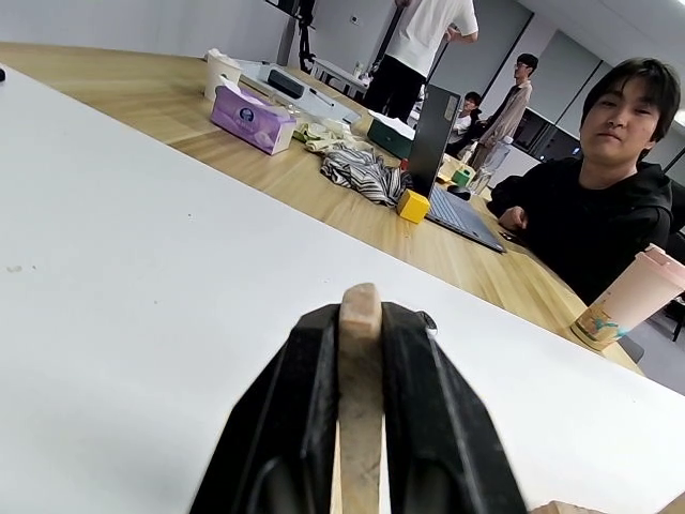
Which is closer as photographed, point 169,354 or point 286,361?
point 286,361

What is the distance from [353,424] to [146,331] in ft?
0.620

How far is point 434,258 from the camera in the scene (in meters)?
0.553

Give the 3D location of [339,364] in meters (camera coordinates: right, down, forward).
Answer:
(-0.003, 0.021, 0.081)

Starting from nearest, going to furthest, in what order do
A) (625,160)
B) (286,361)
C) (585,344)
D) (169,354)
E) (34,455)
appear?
1. (286,361)
2. (34,455)
3. (169,354)
4. (585,344)
5. (625,160)

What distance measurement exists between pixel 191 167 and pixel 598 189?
3.185 ft

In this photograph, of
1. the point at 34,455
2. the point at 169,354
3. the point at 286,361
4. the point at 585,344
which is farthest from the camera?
the point at 585,344

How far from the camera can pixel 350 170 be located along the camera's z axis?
0.630m

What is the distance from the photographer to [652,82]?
0.724 metres

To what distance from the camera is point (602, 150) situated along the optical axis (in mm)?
811

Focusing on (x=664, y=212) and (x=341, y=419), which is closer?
(x=341, y=419)

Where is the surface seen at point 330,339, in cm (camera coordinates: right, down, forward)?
(-0.5, 1.5, 7.9)

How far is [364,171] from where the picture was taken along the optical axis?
64.3 centimetres

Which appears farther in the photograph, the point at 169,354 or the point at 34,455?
the point at 169,354

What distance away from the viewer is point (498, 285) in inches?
23.73

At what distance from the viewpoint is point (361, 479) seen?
9.7 centimetres

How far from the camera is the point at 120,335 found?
0.682ft

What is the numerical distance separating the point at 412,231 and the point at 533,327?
0.254 m

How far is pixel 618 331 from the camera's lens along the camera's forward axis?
0.539 metres

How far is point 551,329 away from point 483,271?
0.149 m

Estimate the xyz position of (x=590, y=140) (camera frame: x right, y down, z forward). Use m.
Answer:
(0.609, -0.358, 0.828)

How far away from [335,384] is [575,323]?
663mm

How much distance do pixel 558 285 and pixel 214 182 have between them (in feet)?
2.570
